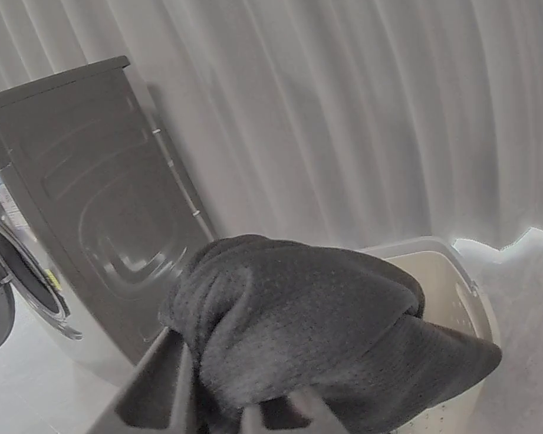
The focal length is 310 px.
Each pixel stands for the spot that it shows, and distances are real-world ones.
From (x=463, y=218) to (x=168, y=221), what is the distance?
0.744 meters

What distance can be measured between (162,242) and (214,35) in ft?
1.699

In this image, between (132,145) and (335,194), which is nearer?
(132,145)

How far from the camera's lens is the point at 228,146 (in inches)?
34.16

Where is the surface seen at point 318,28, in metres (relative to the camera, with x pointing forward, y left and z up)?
(0.586, -0.117, 0.397)

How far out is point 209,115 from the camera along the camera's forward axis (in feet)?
2.735

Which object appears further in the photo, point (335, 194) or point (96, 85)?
point (335, 194)

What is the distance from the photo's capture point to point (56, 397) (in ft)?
2.644

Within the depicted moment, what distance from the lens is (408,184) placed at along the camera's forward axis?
0.740 meters

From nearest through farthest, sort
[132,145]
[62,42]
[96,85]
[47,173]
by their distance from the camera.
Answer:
[47,173]
[96,85]
[132,145]
[62,42]

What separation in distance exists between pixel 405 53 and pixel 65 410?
1.310m

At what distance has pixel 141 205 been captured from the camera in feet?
2.127

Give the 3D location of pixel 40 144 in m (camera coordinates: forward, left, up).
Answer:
(0.431, 0.404, 0.114)

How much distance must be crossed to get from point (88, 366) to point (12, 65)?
3.954ft

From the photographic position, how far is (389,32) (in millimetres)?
534

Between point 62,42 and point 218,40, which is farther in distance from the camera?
point 62,42

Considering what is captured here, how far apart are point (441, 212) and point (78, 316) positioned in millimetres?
863

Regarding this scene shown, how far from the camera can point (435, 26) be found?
529 millimetres

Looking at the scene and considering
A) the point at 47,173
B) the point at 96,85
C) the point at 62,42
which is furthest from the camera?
the point at 62,42

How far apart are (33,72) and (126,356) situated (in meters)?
1.062

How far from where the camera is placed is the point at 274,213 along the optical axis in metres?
0.902

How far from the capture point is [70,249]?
1.595 feet

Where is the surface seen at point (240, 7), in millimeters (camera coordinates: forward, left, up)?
(638, 59, 508)
